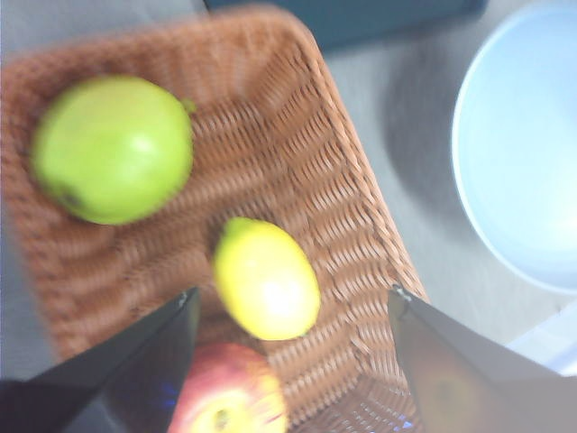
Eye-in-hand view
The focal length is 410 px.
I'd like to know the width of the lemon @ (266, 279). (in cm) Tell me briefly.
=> About 5.7 centimetres across.
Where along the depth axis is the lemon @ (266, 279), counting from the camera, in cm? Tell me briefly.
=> I'd estimate 23.3 centimetres.
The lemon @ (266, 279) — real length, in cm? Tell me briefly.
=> I make the lemon @ (266, 279) about 8.3 centimetres.
